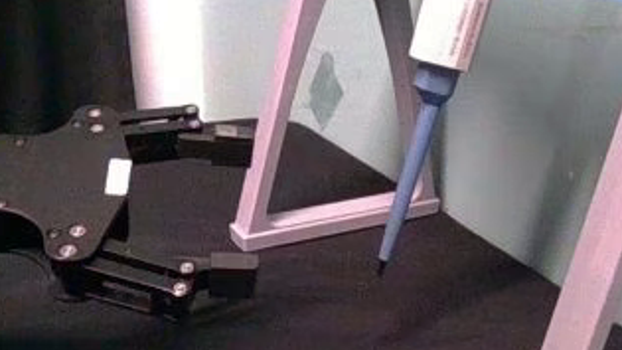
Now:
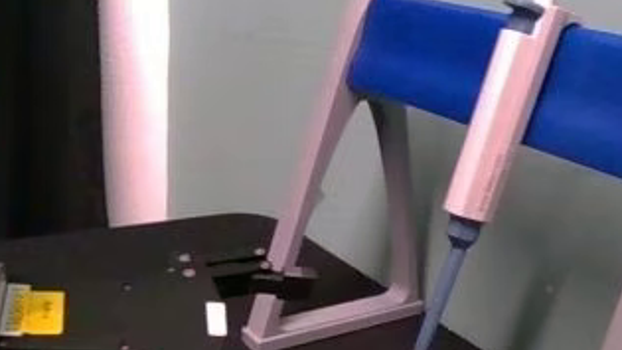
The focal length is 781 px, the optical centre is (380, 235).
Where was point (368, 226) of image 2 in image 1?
[382, 120]
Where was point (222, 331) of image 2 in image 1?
[121, 190]
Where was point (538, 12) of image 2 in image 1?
out of view
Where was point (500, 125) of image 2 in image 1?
out of view
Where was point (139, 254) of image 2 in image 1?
hidden
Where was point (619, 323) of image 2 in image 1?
[608, 176]
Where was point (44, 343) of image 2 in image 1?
out of view
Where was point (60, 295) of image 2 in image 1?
out of view
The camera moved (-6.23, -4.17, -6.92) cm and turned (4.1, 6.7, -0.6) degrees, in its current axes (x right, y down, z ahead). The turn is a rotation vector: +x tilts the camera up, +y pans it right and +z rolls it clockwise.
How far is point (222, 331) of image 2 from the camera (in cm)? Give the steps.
In image 1: (121, 190)
Lens distortion: small
Corrected for the turn = (121, 190) rotated by (-4.1, -6.7, 0.6) degrees = (16, 242)
Parallax in x = 16 - 222 = -206 px
Pixels from centre = 16 - 380 = -364 px
Depth = (focal length * move right - pixels from centre * move ahead) / parallax = (781 * (-6.23) - (-364) * (-6.92)) / (-206) = (-4865.63 - 2518.88) / (-206) = -7384.51 / (-206) = 35.8 cm
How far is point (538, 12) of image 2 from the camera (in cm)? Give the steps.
In image 1: out of view, so can't triangulate
Depth by eye ≈ 39.7 cm
